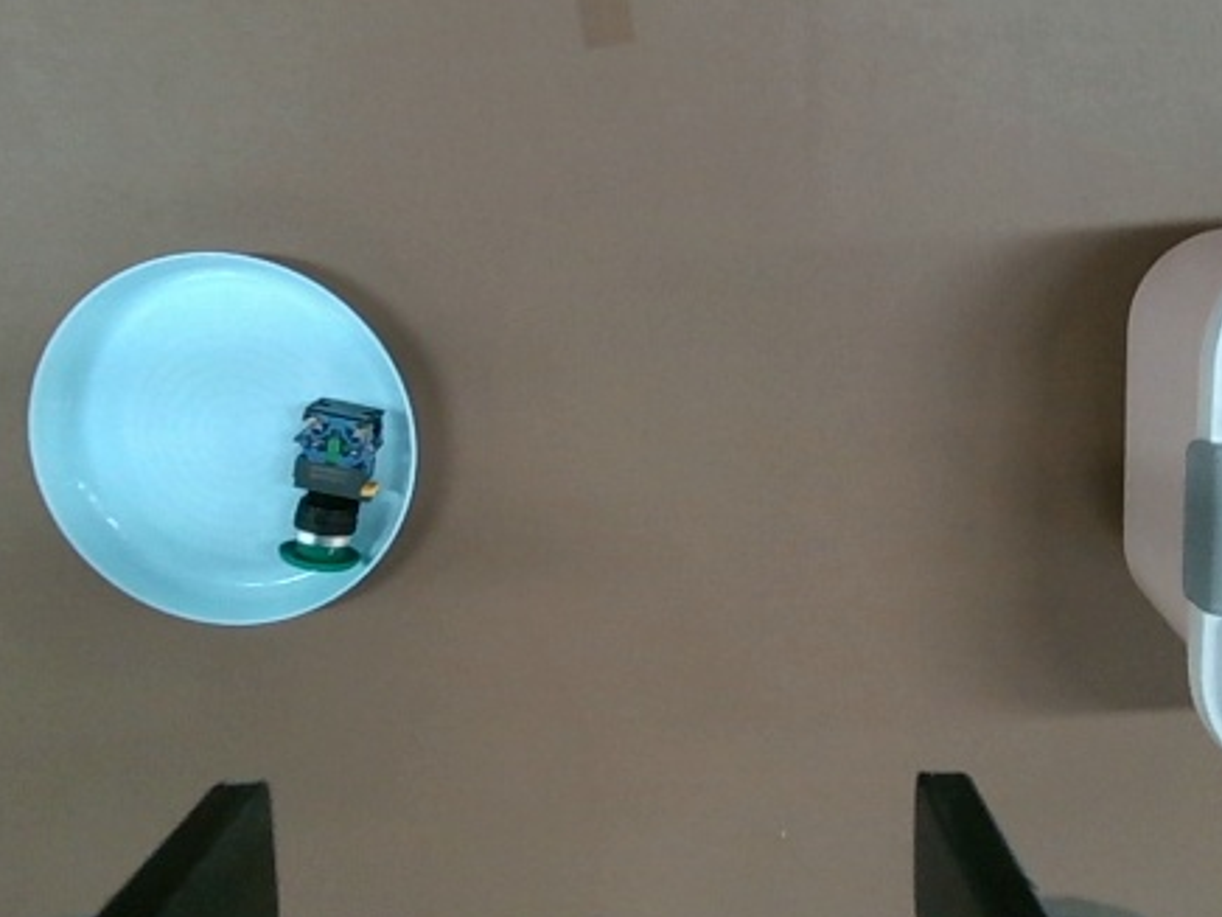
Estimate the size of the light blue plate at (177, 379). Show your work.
Actual size: about 18.4 cm
Opposite edges: (29, 438), (413, 438)
Size in the image = 413 - 29 = 384 px
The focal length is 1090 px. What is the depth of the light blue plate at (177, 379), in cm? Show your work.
Distance from the camera = focal length * actual size / size in the image = 1090 * 18.4 / 384 = 52.2 cm
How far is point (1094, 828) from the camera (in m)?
0.59
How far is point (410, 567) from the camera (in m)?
0.55
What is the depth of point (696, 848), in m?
0.59
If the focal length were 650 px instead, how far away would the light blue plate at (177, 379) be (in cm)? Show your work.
Distance from the camera = focal length * actual size / size in the image = 650 * 18.4 / 384 = 31.1 cm
